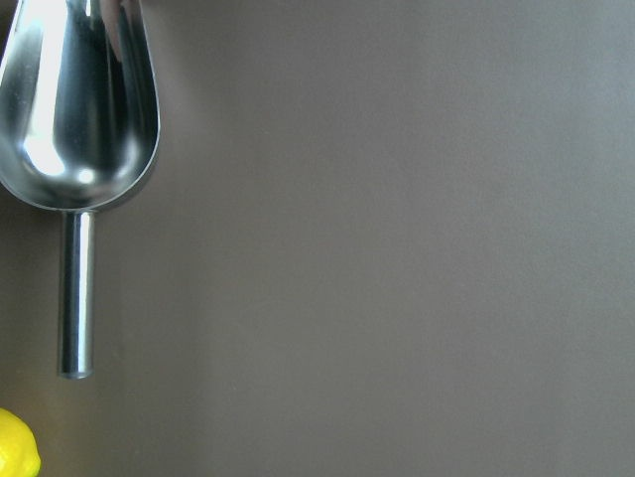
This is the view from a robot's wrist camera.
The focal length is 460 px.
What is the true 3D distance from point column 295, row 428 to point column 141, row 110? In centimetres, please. About 24 cm apart.
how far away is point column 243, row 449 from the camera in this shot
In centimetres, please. It's 33 cm away.
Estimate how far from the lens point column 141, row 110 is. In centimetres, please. Around 28 cm.
